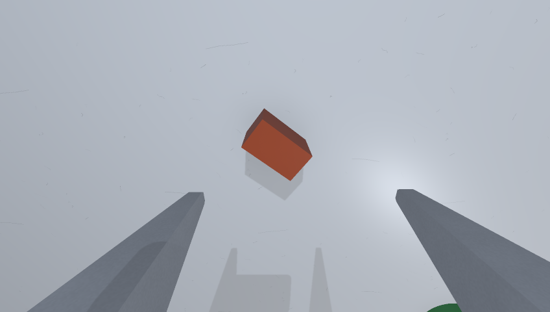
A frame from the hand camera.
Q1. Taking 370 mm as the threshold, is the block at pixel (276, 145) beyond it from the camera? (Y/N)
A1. N

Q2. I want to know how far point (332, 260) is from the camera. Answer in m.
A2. Point (332, 260) sits about 0.337 m away.

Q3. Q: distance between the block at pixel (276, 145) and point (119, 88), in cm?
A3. I get 17.6 cm.

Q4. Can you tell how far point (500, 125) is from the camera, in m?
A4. Around 0.259 m.

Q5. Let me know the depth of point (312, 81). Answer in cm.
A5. Roughly 23.8 cm from the viewpoint.

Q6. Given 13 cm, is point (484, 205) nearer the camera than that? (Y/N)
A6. N

